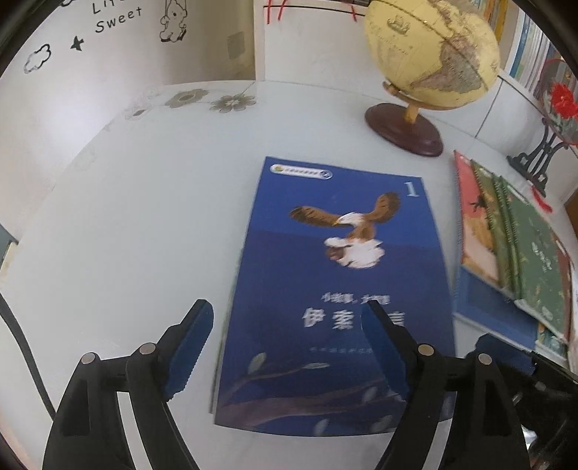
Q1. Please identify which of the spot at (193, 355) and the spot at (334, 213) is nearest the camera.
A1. the spot at (193, 355)

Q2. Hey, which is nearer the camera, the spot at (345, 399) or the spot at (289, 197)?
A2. the spot at (345, 399)

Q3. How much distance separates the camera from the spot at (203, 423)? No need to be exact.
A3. 10 cm

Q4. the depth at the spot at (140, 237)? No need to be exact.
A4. 18 cm

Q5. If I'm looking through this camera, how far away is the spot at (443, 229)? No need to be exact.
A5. 20 cm

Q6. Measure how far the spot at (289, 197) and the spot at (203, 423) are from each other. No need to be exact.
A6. 19 cm

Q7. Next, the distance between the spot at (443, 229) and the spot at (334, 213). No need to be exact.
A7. 13 cm

